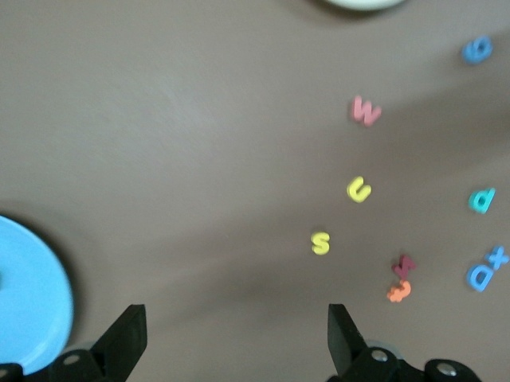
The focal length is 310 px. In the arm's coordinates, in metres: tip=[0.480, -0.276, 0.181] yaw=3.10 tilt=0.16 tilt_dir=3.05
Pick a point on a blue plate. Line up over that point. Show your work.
Blue plate: pixel (36, 294)
Spot straight below the gripper: (222, 235)
Error right in the picture ≈ -0.190 m
Error up in the picture ≈ -0.047 m
Picture right, in the arm's axes = (cos(yaw), sin(yaw)) = (cos(3.10), sin(3.10)) = (-0.999, 0.042)
Picture up, in the arm's axes = (-sin(yaw), cos(yaw)) = (-0.042, -0.999)
Move = error right × picture right + error up × picture up = -0.190 × (-0.999, 0.042) + (-0.047) × (-0.042, -0.999) = (0.192, 0.039) m
Goal = tip + move = (0.480, -0.276) + (0.192, 0.039) = (0.672, -0.237) m
Distance to move = √(0.192² + 0.039²) = 0.196 m
Lined up to begin with (within 0.02 m)? 0.196 ≥ 0.02, so no
